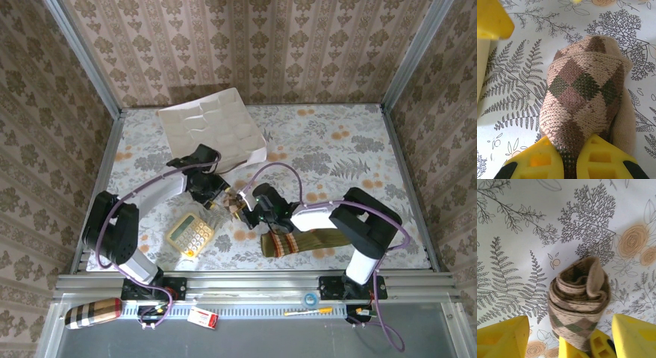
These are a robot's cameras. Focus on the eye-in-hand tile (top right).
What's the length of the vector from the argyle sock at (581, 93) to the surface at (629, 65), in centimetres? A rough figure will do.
The distance is about 4 centimetres.
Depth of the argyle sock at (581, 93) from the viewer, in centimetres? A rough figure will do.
Around 8 centimetres.
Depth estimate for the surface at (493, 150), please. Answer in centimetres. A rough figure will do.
The surface at (493, 150) sits about 13 centimetres away.
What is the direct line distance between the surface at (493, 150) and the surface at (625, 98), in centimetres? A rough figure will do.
I'd say 12 centimetres.
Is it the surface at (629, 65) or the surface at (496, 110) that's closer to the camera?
The surface at (629, 65), it seems.
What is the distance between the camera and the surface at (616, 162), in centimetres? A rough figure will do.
Estimated at 6 centimetres.
